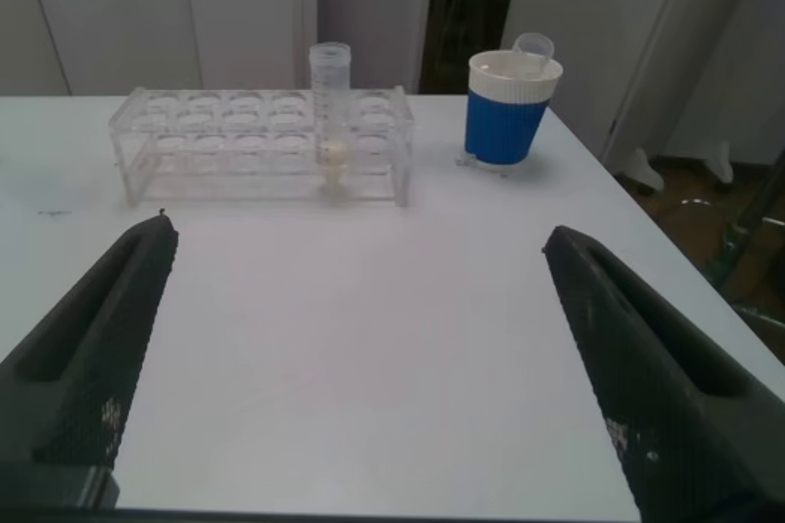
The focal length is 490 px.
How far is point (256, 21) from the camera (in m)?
1.096
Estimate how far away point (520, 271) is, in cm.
34.6
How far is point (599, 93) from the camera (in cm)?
147.7
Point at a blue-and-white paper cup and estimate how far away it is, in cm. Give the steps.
Position in the image: (514, 75)
Opposite edges: (510, 164), (517, 51)
Apparent size = √((517 - 510)² + (164 - 51)²) = 113 px
True size ≈ 10.1 cm
Distance from the camera = focal length × true size / apparent size = 490 × 10.1 / 113 = 43.8 cm
